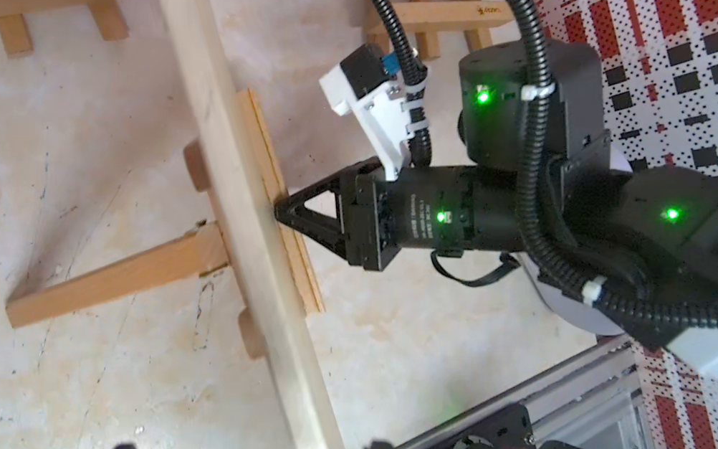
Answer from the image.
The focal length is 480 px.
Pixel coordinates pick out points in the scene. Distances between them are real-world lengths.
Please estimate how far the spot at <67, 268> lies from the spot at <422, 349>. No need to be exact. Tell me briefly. Straight line: 37 centimetres.
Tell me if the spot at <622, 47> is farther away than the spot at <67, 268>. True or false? true
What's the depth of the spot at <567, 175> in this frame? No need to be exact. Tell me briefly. Around 29 centimetres.
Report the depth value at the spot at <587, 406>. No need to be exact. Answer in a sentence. I'd say 69 centimetres.
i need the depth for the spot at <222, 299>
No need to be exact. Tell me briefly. 43 centimetres, roughly.
